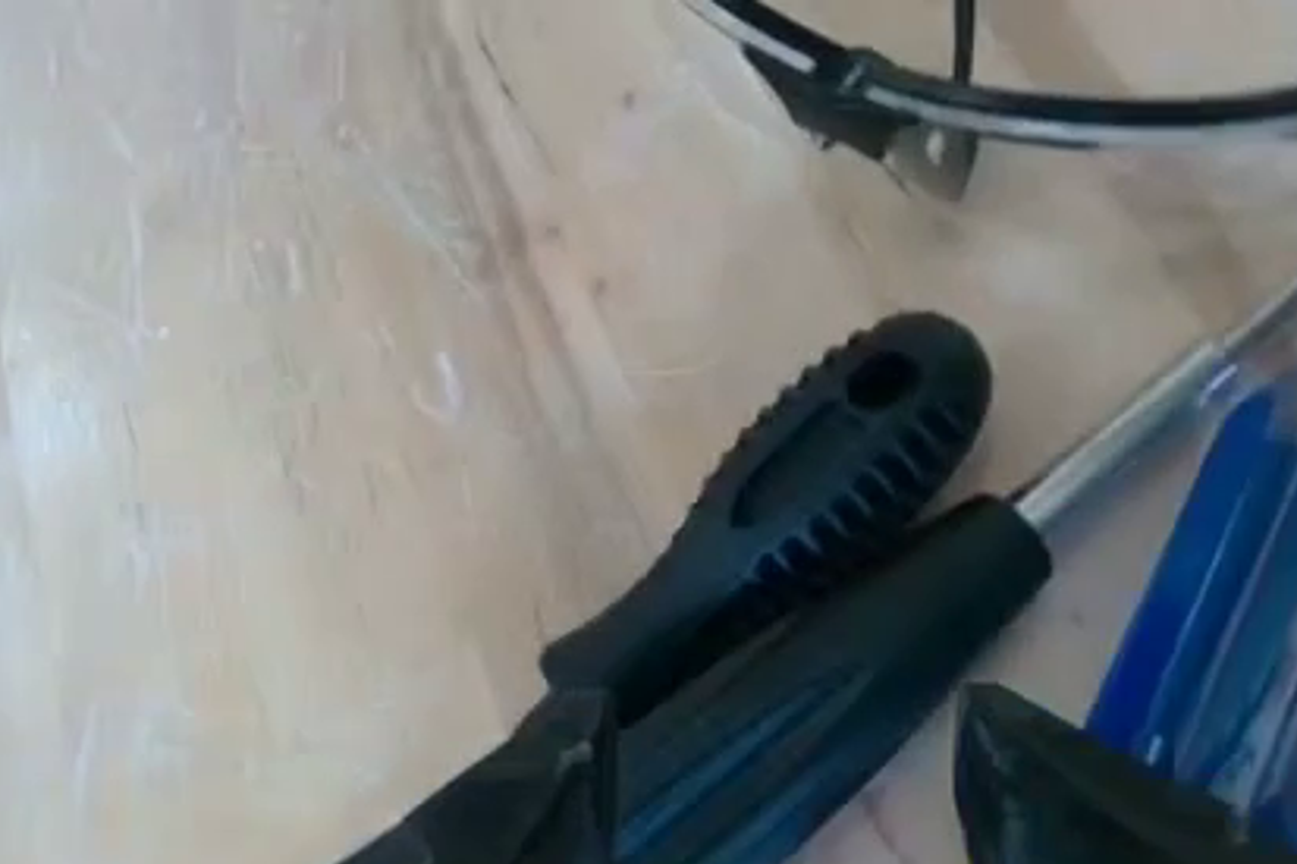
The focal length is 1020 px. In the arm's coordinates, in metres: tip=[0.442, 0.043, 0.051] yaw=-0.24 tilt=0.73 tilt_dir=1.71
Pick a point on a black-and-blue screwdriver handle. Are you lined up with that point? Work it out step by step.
Black-and-blue screwdriver handle: at (761, 739)
Spot straight below the gripper: (849, 765)
Gap right in the image ~ -0.011 m
Gap up in the image ~ 0.002 m
Image right, in the arm's axes = (cos(yaw), sin(yaw)) = (cos(-0.24), sin(-0.24)) = (0.971, -0.238)
Image up, in the arm's axes = (-sin(yaw), cos(yaw)) = (0.238, 0.971)
Move = gap right * image right + gap up * image up = -0.011 * (0.971, -0.238) + 0.002 * (0.238, 0.971) = (-0.010, 0.005) m
New position = tip + move = (0.442, 0.043) + (-0.010, 0.005) = (0.432, 0.048) m
Distance to move = sqrt((-0.010)**2 + 0.005**2) = 0.011 m
Lined up (within 0.02 m)? 0.011 < 0.02, so yes
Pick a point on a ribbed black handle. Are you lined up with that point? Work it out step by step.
Ribbed black handle: at (824, 441)
Spot straight below the gripper: (849, 765)
Gap right in the image ~ -0.001 m
Gap up in the image ~ 0.046 m
Image right, in the arm's axes = (cos(yaw), sin(yaw)) = (cos(-0.24), sin(-0.24)) = (0.971, -0.238)
Image up, in the arm's axes = (-sin(yaw), cos(yaw)) = (0.238, 0.971)
Move = gap right * image right + gap up * image up = -0.001 * (0.971, -0.238) + 0.046 * (0.238, 0.971) = (0.010, 0.045) m
New position = tip + move = (0.442, 0.043) + (0.010, 0.045) = (0.452, 0.088) m
Distance to move = sqrt(0.010**2 + 0.045**2) = 0.046 m
Lined up (within 0.02 m)? 0.046 >= 0.02, so no
